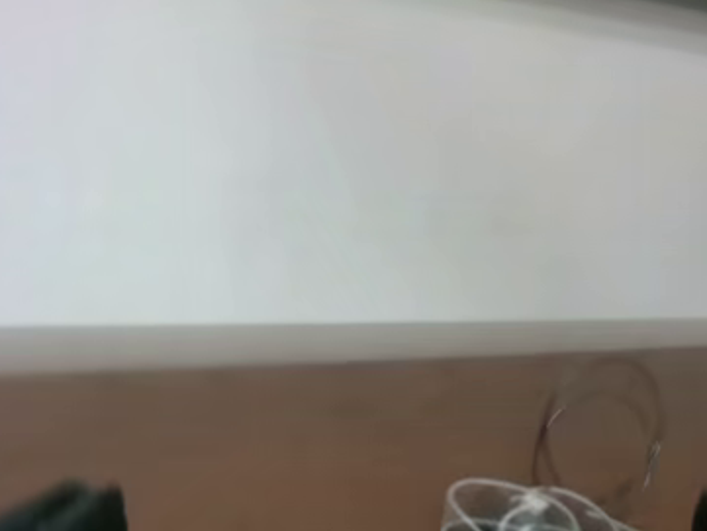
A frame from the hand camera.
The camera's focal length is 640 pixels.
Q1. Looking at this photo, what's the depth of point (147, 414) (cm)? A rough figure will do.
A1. 48 centimetres

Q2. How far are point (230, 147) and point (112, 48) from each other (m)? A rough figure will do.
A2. 0.12 metres

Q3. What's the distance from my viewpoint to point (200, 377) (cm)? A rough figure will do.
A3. 54 centimetres

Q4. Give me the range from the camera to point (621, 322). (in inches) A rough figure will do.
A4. 30 inches

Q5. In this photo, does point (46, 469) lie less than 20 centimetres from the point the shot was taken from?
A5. no

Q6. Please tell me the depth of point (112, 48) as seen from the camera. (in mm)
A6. 545 millimetres

